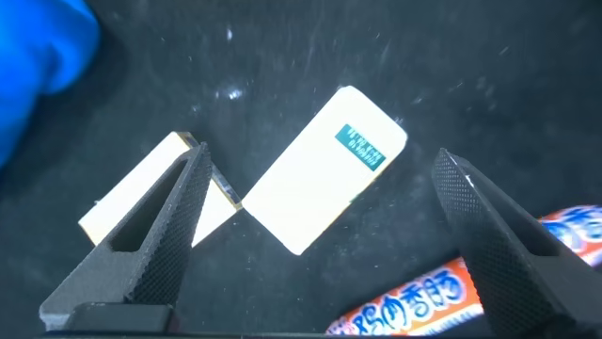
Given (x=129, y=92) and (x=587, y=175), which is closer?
(x=587, y=175)

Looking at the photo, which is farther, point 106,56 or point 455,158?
point 106,56

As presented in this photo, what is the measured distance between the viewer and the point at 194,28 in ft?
0.62

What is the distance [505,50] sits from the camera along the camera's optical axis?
0.527ft

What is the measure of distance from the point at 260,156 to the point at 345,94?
0.238 feet

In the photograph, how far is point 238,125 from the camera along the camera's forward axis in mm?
192

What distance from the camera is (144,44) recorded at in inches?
7.76

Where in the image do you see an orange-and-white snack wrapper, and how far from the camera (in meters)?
[442, 292], 0.160 meters

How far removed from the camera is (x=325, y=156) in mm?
145

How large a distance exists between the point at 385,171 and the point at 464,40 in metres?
0.08

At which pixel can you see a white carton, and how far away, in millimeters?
(324, 169), 146 millimeters

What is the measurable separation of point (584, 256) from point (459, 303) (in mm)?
60

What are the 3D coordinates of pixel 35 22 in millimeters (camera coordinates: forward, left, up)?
(156, 136, 78)

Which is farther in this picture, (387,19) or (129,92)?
(129,92)

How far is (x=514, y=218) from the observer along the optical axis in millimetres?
89

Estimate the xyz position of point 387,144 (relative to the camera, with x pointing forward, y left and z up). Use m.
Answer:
(0.141, -0.041, 0.013)

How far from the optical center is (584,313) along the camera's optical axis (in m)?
0.06

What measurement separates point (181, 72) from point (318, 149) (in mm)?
112

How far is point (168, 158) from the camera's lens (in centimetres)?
18.3
